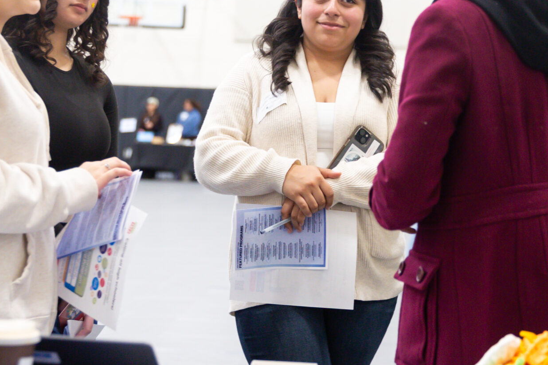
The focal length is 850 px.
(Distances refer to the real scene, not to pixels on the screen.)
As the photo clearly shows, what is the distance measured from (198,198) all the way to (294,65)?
29.1 ft

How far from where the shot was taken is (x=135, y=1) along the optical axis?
13.9 m

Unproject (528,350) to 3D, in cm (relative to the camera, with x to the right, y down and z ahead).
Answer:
(32, 21, 107)

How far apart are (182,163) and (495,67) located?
12331mm

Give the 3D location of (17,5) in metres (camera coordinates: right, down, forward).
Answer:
(-0.45, -0.31, 1.49)

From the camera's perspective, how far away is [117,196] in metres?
1.58

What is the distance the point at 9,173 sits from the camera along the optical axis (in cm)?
128

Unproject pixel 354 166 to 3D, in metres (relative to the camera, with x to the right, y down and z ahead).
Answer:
(0.17, -0.03, 1.81)

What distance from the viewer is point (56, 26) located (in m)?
1.97

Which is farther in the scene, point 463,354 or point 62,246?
point 62,246

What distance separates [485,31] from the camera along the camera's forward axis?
48.2 inches

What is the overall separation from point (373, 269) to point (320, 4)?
604 mm

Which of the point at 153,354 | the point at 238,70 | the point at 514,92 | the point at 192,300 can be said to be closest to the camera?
the point at 153,354

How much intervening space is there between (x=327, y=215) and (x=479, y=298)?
62cm

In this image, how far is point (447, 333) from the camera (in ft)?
4.19

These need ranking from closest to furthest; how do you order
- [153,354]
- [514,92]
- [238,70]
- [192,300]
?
[153,354]
[514,92]
[238,70]
[192,300]

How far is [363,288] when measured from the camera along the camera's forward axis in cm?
183

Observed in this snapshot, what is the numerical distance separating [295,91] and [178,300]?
10.7 feet

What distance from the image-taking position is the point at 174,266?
19.6 feet

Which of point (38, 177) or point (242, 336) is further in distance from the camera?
point (242, 336)

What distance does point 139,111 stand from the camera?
14.0 m

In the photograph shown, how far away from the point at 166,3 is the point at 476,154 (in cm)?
1314
